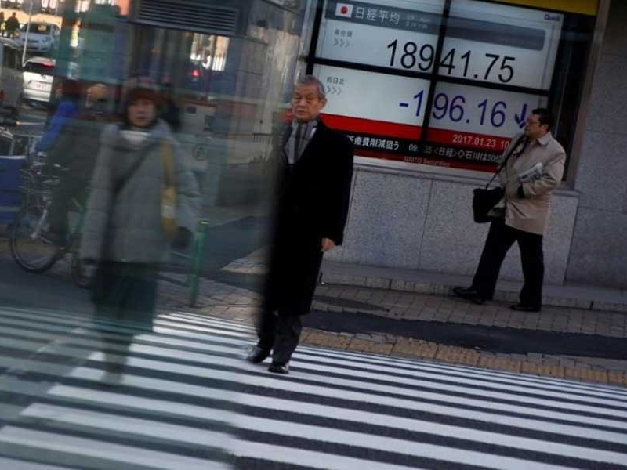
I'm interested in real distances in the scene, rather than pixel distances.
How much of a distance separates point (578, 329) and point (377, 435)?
17.4ft

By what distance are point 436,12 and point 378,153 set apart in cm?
161

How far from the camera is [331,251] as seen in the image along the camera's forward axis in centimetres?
1280

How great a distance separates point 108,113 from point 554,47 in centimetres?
1183

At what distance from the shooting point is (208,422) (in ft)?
6.30

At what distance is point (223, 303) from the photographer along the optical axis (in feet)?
6.34

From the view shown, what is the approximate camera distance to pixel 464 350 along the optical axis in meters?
9.78

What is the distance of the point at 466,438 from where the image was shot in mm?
6497

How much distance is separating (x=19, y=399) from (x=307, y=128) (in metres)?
5.44

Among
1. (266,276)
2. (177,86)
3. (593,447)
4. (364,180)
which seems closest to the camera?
(177,86)

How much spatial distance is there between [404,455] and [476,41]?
26.1ft

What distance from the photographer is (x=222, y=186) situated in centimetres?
185

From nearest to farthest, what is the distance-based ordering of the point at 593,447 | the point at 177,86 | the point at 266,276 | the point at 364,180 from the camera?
1. the point at 177,86
2. the point at 266,276
3. the point at 593,447
4. the point at 364,180

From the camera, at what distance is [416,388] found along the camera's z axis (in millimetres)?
7920

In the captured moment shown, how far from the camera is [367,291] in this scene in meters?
12.0

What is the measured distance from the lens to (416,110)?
13.1 m

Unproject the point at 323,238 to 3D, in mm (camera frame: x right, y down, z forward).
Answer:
(58, 21, 7269)

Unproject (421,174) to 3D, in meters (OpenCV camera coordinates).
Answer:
(1.12, -0.63, 12.87)

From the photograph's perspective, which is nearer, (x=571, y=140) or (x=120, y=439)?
(x=120, y=439)

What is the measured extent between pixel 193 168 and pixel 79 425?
41cm

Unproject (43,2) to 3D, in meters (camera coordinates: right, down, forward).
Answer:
(-0.35, -0.30, 1.62)

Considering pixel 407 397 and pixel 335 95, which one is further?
pixel 335 95

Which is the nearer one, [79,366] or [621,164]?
[79,366]
